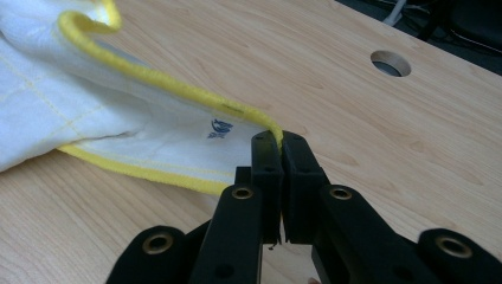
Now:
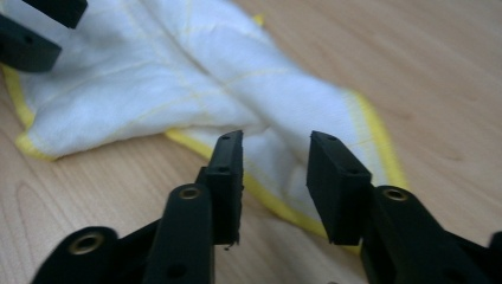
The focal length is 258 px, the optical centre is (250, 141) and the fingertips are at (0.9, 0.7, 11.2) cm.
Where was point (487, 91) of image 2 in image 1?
[332, 80]
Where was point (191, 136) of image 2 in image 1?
[86, 150]
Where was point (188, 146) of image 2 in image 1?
[88, 159]
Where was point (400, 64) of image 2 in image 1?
[266, 68]
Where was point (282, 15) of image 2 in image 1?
[170, 40]
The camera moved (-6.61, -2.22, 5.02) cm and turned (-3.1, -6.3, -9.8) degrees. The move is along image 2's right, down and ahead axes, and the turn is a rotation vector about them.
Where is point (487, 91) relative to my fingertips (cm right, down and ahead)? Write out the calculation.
In image 1: (332, 80)
Lens distortion: small
Without the rotation = (332, 80) rotated by (3.1, 6.3, 9.8) degrees = (377, 80)
Parallax in x = 377 - 487 = -110 px
Pixels from centre = 377 - 250 = 127 px
Depth = (focal length · move right - pixels from centre · move ahead) / parallax = (258 · (-6.61) - 127 · 5.02) / (-110) = (-1705.38 - 637.54) / (-110) = -2342.92 / (-110) = 21.3 cm
Right of the camera ≈ 19.7 cm
Down from the camera ≈ -4.2 cm
Offset = (right, down, depth) - fingertips = (19.7, -4.2, 21.3) - (0.9, 0.7, 11.2) = (18.8, -4.9, 10.1) cm
If I closed now, would that point be between the fingertips? no
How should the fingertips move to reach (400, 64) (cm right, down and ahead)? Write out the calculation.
In image 1: (266, 68)
Lens distortion: small
Without the rotation = (266, 68) rotated by (3.1, 6.3, 9.8) degrees = (309, 58)
Parallax in x = 309 - 400 = -91 px
Pixels from centre = 309 - 250 = 59 px
Depth = (focal length · move right - pixels from centre · move ahead) / parallax = (258 · (-6.61) - 59 · 5.02) / (-91) = (-1705.38 - 296.18) / (-91) = -2001.56 / (-91) = 22.0 cm
Right of the camera ≈ 12.9 cm
Down from the camera ≈ -6.7 cm
Offset = (right, down, depth) - fingertips = (12.9, -6.7, 22.0) - (0.9, 0.7, 11.2) = (12.0, -7.4, 10.8) cm
If I closed now, would that point be between the fingertips? no
